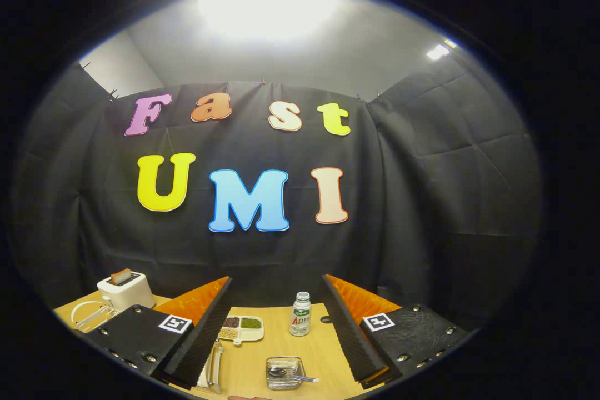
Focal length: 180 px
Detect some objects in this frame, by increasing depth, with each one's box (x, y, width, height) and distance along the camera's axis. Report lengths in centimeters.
- white bottle: [289, 292, 22, 44], 42.4 cm
- white divided food tray: [218, 315, 46, 31], 42.7 cm
- pink letter f: [124, 94, 48, 42], 67.9 cm
- yellow letter u: [137, 153, 59, 59], 68.5 cm
- orange letter a: [191, 93, 41, 29], 76.7 cm
- blue letter m: [209, 169, 80, 63], 78.8 cm

